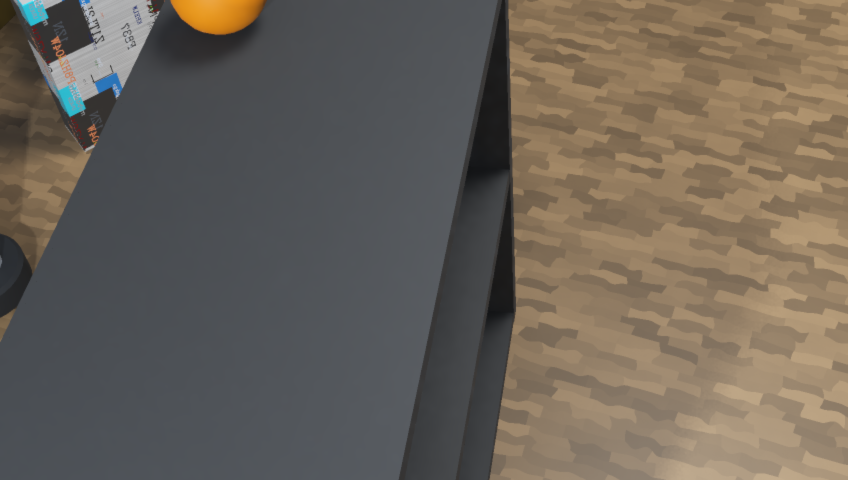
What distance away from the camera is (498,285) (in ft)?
3.507

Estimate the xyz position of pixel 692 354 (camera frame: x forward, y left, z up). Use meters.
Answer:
(1.071, -0.246, -0.105)

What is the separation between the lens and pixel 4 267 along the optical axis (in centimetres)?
115.5

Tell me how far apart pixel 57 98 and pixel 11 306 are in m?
0.245

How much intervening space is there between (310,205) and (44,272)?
0.502 ft

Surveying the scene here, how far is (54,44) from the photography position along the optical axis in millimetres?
1190

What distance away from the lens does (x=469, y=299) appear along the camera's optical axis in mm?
866

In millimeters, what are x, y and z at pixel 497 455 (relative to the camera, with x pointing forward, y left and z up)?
(1020, -64, -188)

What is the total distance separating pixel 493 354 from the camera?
1.070 metres

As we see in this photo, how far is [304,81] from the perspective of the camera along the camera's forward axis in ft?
2.428

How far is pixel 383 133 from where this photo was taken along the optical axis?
2.313 ft

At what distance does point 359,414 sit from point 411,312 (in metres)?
0.066

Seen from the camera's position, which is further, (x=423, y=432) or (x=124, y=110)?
(x=423, y=432)

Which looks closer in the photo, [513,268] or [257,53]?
[257,53]

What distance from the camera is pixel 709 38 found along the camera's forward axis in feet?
4.403

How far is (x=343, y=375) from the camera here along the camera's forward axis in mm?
596

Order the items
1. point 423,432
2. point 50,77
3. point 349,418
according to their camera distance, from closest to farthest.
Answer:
point 349,418 → point 423,432 → point 50,77

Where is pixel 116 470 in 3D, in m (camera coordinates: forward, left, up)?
(0.571, 0.150, -0.112)

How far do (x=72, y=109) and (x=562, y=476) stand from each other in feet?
2.141

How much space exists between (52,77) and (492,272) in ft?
1.907

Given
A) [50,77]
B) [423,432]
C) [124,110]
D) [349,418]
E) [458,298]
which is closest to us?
[349,418]

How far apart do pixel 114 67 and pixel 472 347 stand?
61.2 centimetres

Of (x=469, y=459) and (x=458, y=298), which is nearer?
(x=458, y=298)
